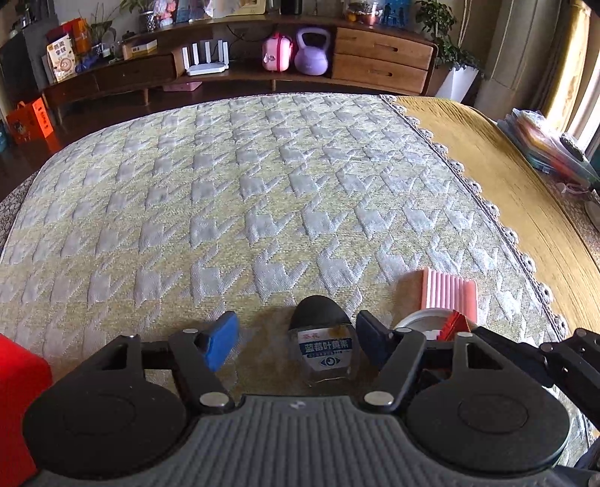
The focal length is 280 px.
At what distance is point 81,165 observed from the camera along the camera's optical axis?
0.240 meters

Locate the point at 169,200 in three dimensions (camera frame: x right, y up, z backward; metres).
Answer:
(-0.108, 0.042, -0.219)

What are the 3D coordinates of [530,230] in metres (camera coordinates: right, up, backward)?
(0.249, 0.020, -0.222)

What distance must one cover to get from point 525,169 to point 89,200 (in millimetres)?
545

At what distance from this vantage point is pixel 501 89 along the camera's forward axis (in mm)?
1022

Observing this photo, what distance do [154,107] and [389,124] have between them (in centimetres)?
155.0

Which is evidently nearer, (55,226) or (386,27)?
(55,226)

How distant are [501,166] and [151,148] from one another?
431 millimetres

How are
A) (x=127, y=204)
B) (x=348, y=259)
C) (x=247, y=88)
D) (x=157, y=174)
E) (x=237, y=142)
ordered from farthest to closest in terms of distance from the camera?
1. (x=247, y=88)
2. (x=237, y=142)
3. (x=157, y=174)
4. (x=127, y=204)
5. (x=348, y=259)

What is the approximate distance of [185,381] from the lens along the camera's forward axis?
2.61 inches

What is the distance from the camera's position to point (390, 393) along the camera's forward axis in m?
0.061

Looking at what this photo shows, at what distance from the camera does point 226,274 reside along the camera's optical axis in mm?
179

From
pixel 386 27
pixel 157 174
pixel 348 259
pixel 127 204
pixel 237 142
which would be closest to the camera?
pixel 348 259

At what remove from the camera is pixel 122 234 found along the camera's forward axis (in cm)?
19.6

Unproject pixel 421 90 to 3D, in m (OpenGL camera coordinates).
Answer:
(0.648, 0.829, -1.187)

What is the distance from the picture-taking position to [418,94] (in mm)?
1209

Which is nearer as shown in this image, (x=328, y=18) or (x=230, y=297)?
(x=230, y=297)

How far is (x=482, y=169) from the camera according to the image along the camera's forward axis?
0.909ft

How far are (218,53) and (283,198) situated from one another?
5.046 feet

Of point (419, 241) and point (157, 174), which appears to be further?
point (157, 174)

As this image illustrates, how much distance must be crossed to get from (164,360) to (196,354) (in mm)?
15

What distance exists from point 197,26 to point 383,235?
5.057 feet

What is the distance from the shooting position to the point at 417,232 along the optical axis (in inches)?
8.23
